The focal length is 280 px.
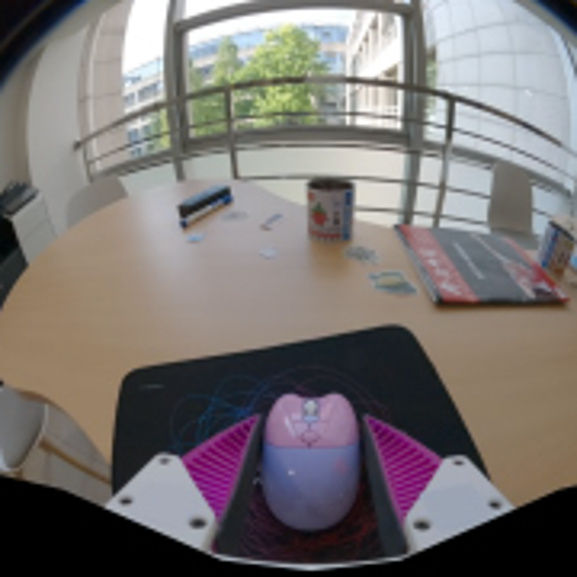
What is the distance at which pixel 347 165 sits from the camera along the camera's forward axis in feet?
5.256

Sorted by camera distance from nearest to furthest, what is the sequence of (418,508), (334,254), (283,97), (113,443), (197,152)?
(418,508)
(113,443)
(334,254)
(283,97)
(197,152)

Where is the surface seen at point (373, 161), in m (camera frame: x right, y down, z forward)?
(0.506, -0.799, 1.562)

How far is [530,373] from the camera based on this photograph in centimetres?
20.1

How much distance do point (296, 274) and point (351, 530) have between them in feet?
0.958

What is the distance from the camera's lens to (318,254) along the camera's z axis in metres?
0.394

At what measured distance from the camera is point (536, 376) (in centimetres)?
19.6

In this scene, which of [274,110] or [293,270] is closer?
[293,270]

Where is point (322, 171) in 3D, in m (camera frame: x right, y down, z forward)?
(0.197, -0.740, 1.650)

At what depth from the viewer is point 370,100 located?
1.338m

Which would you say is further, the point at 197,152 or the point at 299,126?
the point at 197,152

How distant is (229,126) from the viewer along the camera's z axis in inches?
58.28

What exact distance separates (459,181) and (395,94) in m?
0.688

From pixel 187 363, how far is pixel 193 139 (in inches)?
73.56

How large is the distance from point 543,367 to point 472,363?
0.105 metres

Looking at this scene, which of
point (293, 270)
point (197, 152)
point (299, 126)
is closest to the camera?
point (293, 270)

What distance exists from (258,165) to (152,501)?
1.826 meters

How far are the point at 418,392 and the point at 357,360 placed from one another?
62 millimetres

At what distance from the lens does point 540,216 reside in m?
1.390

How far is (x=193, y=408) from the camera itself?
21.3cm

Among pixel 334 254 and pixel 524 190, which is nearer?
pixel 334 254

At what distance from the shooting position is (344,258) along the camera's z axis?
383 millimetres

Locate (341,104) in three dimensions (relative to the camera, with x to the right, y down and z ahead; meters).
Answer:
(0.283, -1.109, 1.379)
